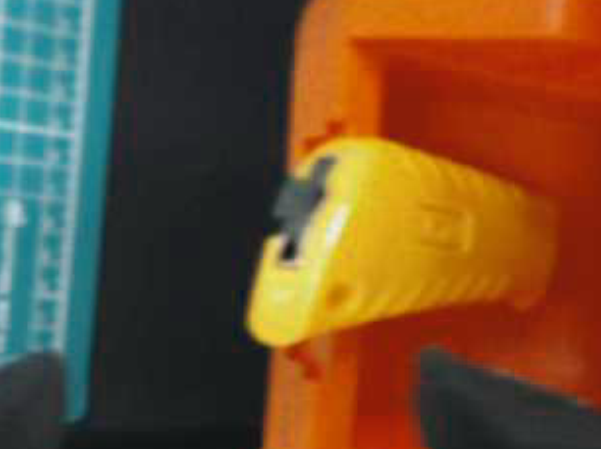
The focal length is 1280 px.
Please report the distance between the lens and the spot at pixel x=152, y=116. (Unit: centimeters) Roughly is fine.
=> 40 cm
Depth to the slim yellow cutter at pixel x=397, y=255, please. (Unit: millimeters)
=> 239 mm
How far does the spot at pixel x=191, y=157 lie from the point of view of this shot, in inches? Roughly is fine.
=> 16 in
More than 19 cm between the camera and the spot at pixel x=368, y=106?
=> yes
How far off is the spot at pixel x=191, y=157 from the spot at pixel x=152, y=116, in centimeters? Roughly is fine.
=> 2 cm
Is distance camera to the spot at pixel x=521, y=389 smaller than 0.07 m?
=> no
